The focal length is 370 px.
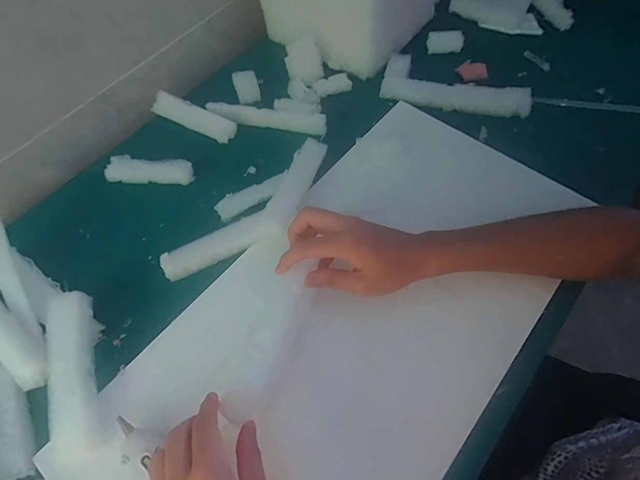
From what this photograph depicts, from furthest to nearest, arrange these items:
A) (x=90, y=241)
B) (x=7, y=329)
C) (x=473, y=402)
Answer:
(x=90, y=241) > (x=7, y=329) > (x=473, y=402)

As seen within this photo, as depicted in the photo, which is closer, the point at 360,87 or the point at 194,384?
the point at 194,384

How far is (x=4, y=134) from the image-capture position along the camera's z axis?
46.6 cm

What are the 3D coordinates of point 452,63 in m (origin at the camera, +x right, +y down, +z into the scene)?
(0.212, -0.281, 0.583)

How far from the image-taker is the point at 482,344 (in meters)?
0.378

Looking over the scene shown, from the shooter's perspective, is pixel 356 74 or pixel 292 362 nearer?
pixel 292 362

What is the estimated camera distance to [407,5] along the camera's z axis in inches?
22.05

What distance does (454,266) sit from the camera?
36.9cm

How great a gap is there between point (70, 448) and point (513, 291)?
0.455 meters

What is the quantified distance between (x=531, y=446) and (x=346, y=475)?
355mm

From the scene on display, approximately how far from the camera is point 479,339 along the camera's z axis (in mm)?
381

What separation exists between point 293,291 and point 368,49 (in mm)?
376

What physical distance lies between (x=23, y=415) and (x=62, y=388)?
0.060m

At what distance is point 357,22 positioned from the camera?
0.505 metres

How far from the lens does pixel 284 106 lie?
536 mm

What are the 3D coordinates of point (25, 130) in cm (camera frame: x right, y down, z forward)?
(-38.1, -14.1, 48.0)

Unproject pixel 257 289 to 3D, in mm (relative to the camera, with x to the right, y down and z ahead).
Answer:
(-71, 56, 414)

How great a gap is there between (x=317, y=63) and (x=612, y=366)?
4.015 feet

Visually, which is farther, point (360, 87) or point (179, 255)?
point (360, 87)

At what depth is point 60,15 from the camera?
1.457 feet

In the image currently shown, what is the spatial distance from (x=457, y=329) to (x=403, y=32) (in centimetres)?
47.7

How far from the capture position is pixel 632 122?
54.6 cm

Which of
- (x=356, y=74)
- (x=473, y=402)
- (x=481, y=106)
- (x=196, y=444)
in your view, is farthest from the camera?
(x=356, y=74)
